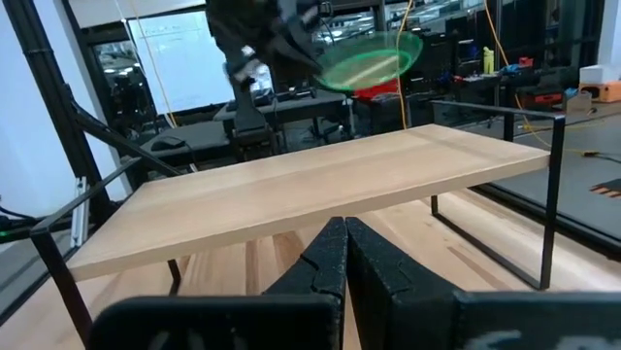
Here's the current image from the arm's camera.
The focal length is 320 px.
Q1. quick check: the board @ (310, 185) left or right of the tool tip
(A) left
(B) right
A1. (A) left

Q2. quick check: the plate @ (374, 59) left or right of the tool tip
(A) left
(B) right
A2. (B) right

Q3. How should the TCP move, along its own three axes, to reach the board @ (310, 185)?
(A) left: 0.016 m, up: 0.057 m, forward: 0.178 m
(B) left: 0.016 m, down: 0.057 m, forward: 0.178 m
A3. (B) left: 0.016 m, down: 0.057 m, forward: 0.178 m

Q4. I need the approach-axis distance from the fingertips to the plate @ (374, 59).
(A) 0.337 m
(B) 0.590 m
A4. (A) 0.337 m

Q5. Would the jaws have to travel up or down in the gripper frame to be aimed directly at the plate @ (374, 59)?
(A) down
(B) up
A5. (B) up

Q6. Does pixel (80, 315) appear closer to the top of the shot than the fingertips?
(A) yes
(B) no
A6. (B) no

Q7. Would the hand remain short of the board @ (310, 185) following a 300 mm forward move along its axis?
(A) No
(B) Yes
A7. (A) No

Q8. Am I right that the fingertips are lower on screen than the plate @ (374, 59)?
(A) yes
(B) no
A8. (A) yes

